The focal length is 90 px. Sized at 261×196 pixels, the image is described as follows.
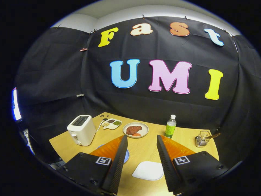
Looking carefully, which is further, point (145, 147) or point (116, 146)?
point (145, 147)

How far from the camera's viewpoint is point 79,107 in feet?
3.73

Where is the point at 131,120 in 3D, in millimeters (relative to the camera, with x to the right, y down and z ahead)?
(3, 250, 867)

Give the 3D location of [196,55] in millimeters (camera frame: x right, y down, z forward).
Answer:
(526, -418, 502)

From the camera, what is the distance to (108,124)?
75.5 cm

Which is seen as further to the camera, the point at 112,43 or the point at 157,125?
the point at 112,43

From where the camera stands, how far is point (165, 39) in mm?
585

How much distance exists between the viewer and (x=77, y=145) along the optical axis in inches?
17.92

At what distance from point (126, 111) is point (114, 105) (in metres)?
0.17

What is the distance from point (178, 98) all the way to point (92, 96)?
105.3cm

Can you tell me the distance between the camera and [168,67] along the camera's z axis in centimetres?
64.9

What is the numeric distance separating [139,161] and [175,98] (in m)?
0.61

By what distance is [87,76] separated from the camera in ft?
3.69

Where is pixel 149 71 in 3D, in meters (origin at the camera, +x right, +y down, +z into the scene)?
(0.157, -0.263, 0.731)

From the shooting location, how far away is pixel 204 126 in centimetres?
59.9

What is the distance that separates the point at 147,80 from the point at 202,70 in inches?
19.32

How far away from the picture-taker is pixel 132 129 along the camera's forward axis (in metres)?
0.64

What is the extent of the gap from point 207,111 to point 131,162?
2.499 ft

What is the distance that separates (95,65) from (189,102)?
1.15 metres

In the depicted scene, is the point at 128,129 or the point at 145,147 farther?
the point at 128,129

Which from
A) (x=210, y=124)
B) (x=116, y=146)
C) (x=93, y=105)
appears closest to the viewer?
(x=116, y=146)

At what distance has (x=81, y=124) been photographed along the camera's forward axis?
0.48 meters

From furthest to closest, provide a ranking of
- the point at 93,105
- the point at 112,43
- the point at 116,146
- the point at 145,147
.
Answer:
the point at 93,105 > the point at 112,43 > the point at 145,147 > the point at 116,146
